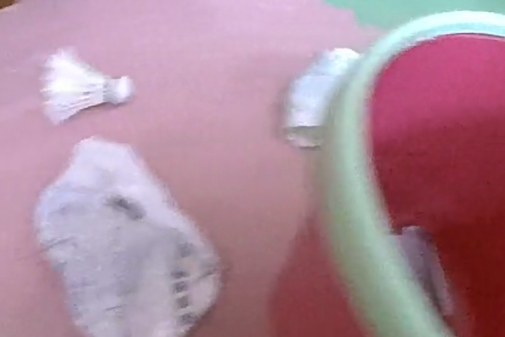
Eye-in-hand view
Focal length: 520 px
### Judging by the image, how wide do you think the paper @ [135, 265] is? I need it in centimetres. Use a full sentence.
Width-wise, the paper @ [135, 265] comes in at 10.5 centimetres.

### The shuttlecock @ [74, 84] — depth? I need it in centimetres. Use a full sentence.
From the lens, the shuttlecock @ [74, 84] is about 43.7 centimetres away.

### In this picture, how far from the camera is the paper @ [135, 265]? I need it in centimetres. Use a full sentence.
The depth of the paper @ [135, 265] is 37.2 centimetres.

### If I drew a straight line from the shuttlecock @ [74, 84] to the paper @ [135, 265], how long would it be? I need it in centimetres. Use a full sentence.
The actual distance between the shuttlecock @ [74, 84] and the paper @ [135, 265] is close to 18.7 centimetres.

